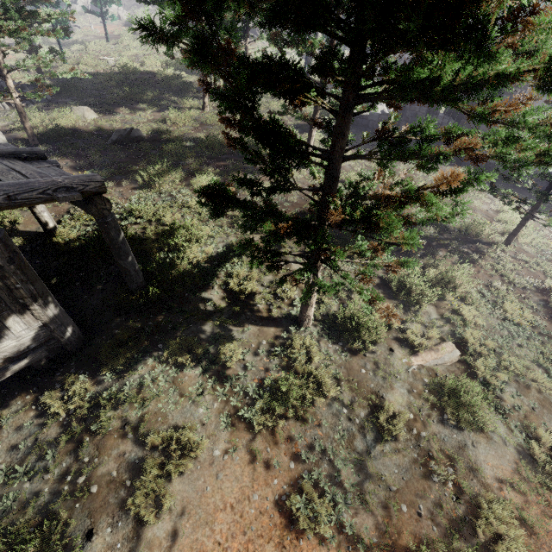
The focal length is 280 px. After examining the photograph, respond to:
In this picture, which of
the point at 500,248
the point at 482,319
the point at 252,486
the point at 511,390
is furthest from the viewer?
the point at 500,248

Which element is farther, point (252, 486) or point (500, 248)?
point (500, 248)

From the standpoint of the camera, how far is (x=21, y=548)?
428cm

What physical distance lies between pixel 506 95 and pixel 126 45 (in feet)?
124

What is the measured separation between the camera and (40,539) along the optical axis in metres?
4.19

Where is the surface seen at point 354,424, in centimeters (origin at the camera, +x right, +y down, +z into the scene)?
(175, 330, 612)

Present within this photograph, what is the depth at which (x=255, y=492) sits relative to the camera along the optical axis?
5086 millimetres

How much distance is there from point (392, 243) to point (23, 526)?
24.7ft

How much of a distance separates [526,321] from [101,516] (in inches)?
477

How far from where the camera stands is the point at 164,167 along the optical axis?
12.5 meters

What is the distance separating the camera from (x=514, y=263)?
11445 millimetres

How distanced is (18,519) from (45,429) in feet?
4.52

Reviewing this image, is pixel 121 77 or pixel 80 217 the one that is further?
pixel 121 77

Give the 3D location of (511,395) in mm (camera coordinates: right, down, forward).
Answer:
(5986, 3031, 7004)

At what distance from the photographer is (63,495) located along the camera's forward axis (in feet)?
15.3

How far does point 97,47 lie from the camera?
29.3 meters

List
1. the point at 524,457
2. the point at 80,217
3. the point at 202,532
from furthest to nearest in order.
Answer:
the point at 80,217, the point at 524,457, the point at 202,532

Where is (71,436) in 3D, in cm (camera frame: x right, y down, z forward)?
(-400, 314, 538)

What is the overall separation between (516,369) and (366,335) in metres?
4.33

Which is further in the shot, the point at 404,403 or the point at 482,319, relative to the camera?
the point at 482,319

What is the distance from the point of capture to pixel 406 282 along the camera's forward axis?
30.3 feet

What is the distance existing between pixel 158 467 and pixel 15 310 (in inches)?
162

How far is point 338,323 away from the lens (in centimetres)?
791
